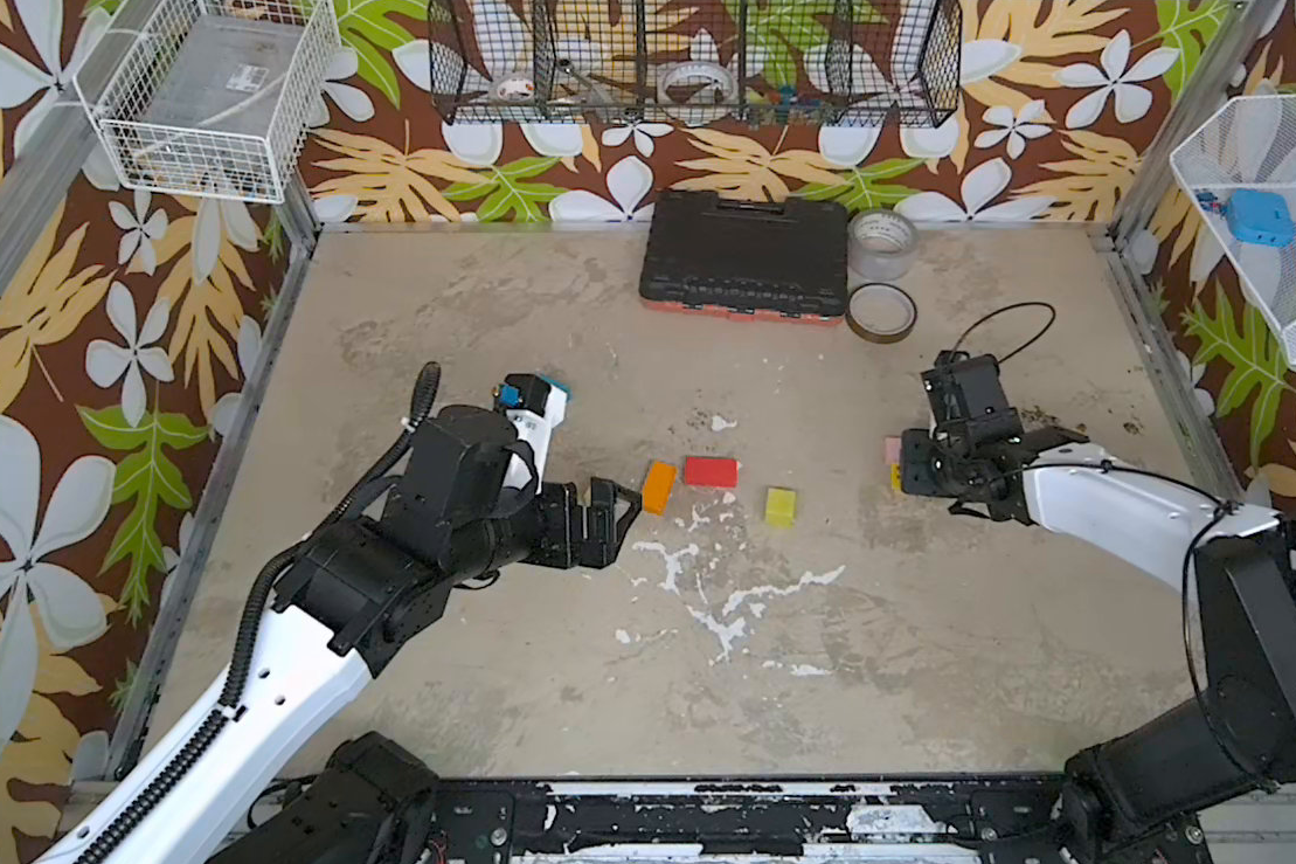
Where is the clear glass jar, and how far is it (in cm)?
(879, 243), 120.2 cm
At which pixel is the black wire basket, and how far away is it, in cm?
(574, 27), 99.1 cm
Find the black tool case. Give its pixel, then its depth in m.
(706, 253), 1.149 m
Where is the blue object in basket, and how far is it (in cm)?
(1259, 215), 87.3 cm
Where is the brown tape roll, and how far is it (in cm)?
(877, 312), 112.0 cm
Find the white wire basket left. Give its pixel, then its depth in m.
(212, 80), 0.878 m
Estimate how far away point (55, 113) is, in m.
0.743
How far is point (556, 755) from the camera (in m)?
0.806
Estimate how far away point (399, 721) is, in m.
0.821
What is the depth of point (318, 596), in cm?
50.5
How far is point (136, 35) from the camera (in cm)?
82.6
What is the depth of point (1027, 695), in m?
0.835
